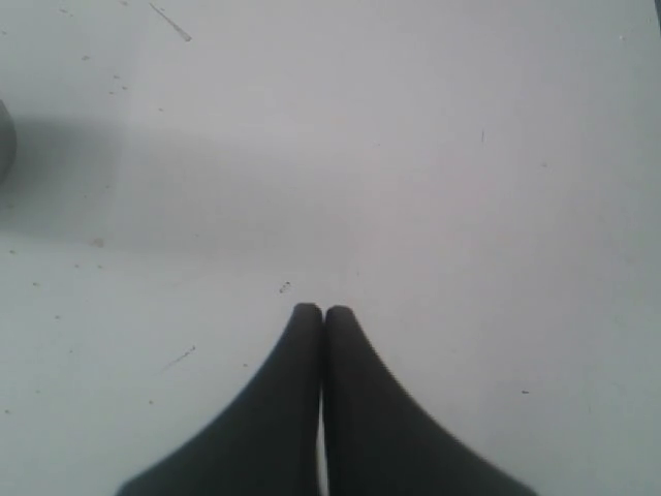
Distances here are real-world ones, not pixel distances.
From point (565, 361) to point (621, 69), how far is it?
0.232 metres

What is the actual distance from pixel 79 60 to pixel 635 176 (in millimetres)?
384

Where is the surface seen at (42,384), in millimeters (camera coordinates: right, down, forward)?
(-149, 82, 267)

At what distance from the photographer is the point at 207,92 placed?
341 millimetres

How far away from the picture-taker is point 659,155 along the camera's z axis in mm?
366

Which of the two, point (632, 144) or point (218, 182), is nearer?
point (218, 182)

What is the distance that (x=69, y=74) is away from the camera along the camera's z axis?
332mm

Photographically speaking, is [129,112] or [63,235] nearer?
[63,235]

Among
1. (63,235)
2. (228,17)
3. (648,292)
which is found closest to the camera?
(63,235)

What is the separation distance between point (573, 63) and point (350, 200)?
211mm

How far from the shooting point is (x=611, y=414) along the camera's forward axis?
296mm

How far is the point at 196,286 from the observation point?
0.295 metres

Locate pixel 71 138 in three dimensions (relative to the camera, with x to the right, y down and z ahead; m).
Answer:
(-0.159, -0.054, 0.317)

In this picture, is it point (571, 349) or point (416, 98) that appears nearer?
point (571, 349)

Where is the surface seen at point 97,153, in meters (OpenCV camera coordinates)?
(-0.143, -0.045, 0.316)

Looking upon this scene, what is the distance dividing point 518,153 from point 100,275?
0.915 feet

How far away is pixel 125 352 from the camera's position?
0.910 feet

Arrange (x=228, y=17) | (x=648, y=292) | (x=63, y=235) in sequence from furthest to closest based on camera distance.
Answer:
(x=228, y=17)
(x=648, y=292)
(x=63, y=235)

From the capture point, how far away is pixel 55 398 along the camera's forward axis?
0.870 feet

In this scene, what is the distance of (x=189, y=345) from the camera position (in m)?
0.283

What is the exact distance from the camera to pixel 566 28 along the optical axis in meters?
0.400

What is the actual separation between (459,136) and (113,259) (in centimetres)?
23.6

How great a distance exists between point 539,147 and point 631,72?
0.109 metres
